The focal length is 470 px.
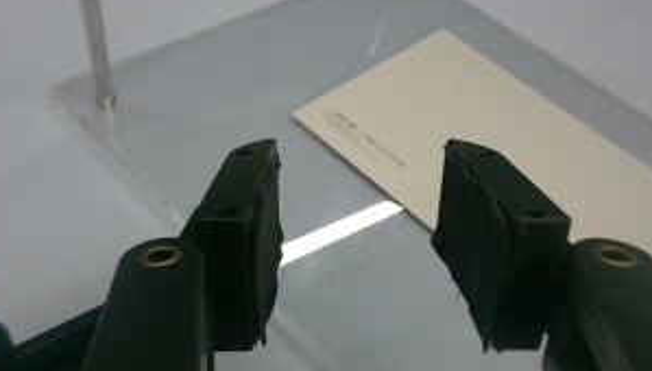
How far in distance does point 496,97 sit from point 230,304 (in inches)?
8.44

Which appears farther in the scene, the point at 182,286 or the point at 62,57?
the point at 62,57

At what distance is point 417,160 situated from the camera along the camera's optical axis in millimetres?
207

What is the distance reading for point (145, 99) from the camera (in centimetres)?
19.6

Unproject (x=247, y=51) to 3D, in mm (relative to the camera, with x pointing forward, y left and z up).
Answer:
(232, 38, 65)

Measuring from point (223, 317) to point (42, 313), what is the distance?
0.080 m

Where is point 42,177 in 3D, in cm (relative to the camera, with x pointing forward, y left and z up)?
(16.1, 9.6, 0.3)

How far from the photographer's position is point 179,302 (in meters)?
0.065

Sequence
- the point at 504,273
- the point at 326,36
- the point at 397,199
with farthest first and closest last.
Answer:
the point at 326,36, the point at 397,199, the point at 504,273

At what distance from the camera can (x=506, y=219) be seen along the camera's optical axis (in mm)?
81

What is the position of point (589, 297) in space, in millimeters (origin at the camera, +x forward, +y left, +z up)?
(67, -38, -16)

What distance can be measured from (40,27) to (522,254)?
22.1 centimetres

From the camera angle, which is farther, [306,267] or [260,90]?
[260,90]

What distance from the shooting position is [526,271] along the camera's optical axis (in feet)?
0.260

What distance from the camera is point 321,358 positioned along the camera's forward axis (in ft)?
0.464

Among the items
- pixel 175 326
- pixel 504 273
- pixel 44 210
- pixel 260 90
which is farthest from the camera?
pixel 260 90

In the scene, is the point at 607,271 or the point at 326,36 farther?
the point at 326,36

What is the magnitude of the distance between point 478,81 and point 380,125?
0.257ft

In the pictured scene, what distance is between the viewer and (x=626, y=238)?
0.206 meters

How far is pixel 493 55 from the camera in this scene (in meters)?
0.283

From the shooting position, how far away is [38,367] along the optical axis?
0.065 metres

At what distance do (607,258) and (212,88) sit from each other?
0.567 ft

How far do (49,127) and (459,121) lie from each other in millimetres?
178
